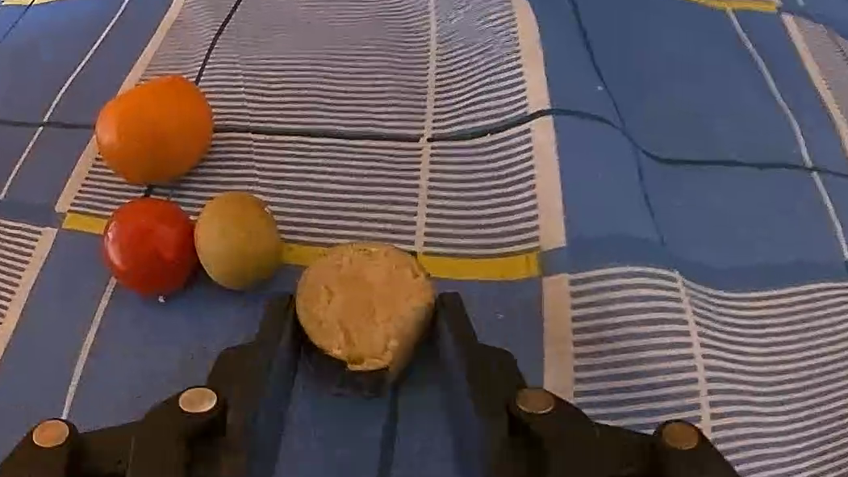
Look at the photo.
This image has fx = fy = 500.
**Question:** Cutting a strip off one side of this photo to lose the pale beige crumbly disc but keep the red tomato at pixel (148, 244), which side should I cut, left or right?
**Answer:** right

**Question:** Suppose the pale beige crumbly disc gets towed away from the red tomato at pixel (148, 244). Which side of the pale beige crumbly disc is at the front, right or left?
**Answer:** right

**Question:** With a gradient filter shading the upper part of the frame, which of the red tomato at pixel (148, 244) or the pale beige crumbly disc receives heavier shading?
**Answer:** the red tomato

